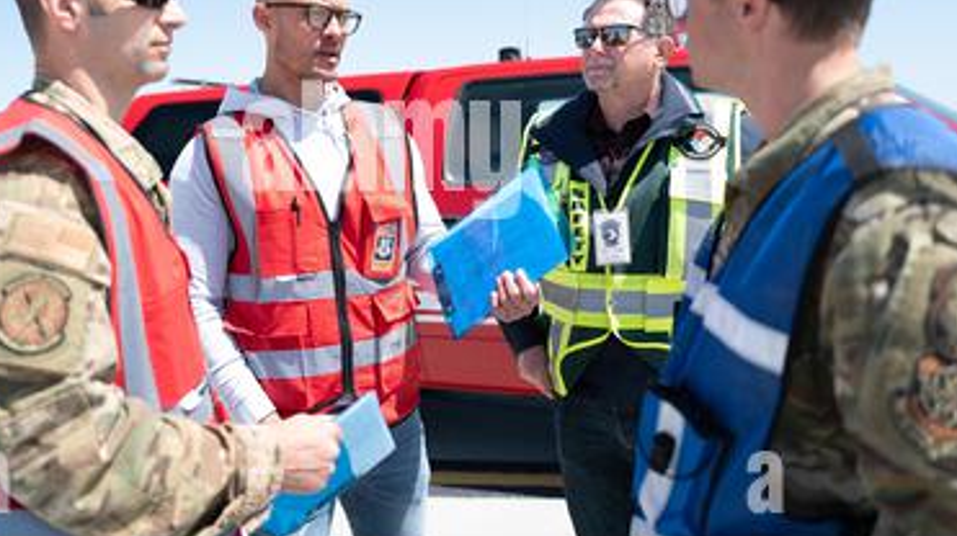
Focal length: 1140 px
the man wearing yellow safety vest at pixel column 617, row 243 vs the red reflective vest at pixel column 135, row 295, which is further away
The man wearing yellow safety vest, by depth.
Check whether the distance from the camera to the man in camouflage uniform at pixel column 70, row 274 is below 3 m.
Yes
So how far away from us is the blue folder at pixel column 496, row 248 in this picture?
Looks like 2.09 m.
